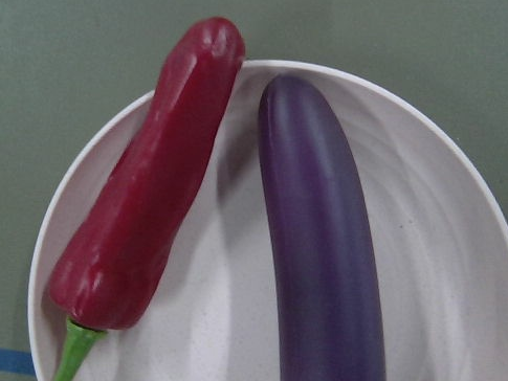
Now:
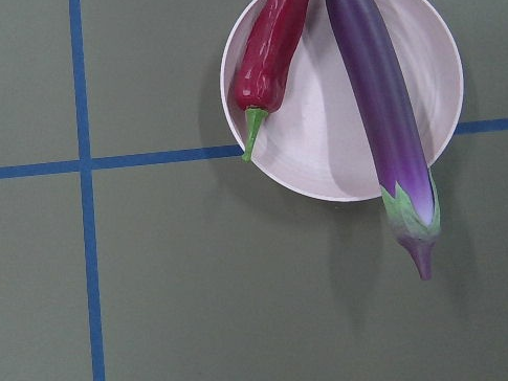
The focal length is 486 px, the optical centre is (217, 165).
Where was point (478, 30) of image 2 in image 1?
out of view
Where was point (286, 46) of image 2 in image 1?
[161, 211]
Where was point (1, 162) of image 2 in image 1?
out of view
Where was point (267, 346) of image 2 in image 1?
out of view
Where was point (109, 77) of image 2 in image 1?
out of view
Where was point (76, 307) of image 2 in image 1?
out of view
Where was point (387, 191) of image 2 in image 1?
out of view
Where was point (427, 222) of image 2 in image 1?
out of view
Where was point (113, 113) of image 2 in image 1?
out of view
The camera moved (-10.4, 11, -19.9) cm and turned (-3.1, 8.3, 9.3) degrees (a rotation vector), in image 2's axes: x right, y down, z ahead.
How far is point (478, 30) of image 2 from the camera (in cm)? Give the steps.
In image 1: out of view, so can't triangulate
Estimated depth ~ 42.8 cm
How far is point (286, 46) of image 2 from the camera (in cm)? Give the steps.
In image 1: (161, 211)
Lens distortion: small
Corrected for the turn = (161, 211) rotated by (3.1, -8.3, -9.3) degrees = (95, 200)
Shift in x = 95 - 286 = -191 px
Pixels from centre = 95 - 217 = -122 px
Depth = (focal length * move right - pixels from centre * move ahead) / shift = (486 * (-10.4) - (-122) * (-19.9)) / (-191) = (-5054.4 - 2427.8) / (-191) = -7482.2 / (-191) = 39.2 cm
